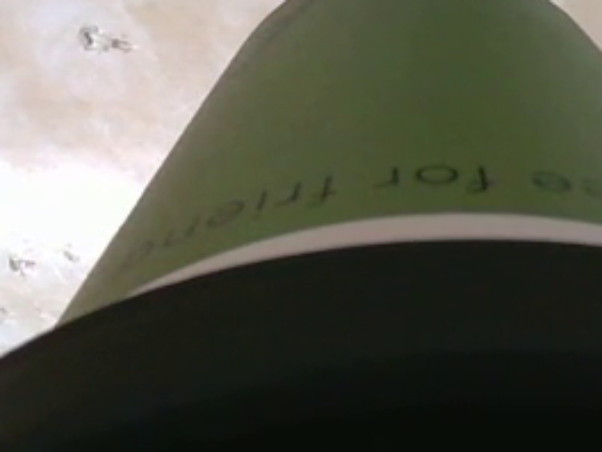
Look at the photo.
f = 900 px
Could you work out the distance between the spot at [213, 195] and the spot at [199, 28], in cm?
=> The spot at [199, 28] lies at a distance from the spot at [213, 195] of about 18.1 centimeters.
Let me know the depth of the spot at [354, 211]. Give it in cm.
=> The range from the camera to the spot at [354, 211] is 6.4 centimeters.
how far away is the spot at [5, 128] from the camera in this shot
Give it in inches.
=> The spot at [5, 128] sits 10.6 inches from the camera.
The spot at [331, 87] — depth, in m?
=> The depth of the spot at [331, 87] is 0.088 meters.
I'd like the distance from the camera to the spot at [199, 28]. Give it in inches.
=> The spot at [199, 28] is at a depth of 9.8 inches.
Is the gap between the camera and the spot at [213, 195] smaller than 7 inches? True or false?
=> True.
